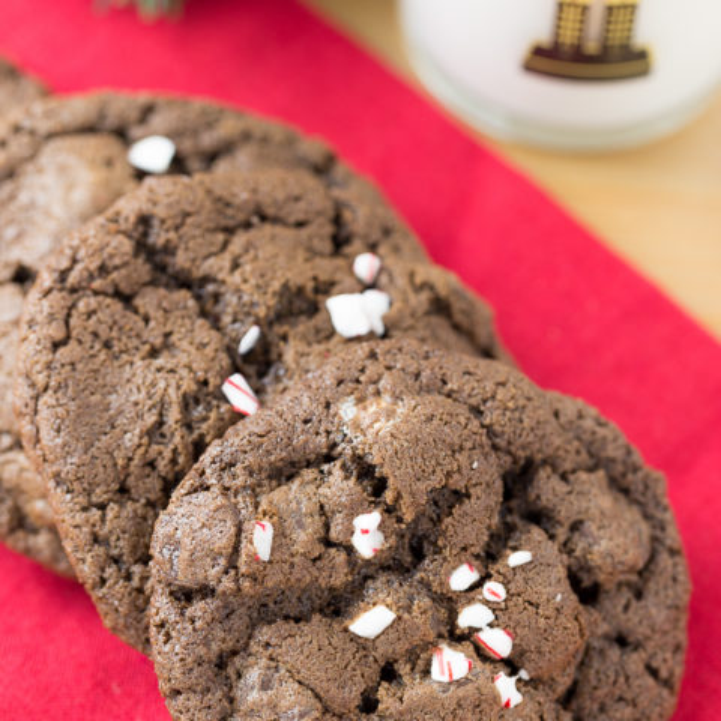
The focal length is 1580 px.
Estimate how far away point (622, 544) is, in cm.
23.8
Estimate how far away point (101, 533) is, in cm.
22.9
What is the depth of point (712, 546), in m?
0.269
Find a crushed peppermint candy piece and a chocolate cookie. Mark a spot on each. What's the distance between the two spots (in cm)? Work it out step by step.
Crushed peppermint candy piece: at (359, 313), depth ≈ 24.6 cm
Chocolate cookie: at (203, 341), depth ≈ 24.1 cm
Difference across the image ≈ 2.4 cm
Depth difference = 24.6 - 24.1 = 0.5 cm
Distance = √(difference across the image² + depth difference²) = √(2.4² + 0.5²) = 2.5 cm
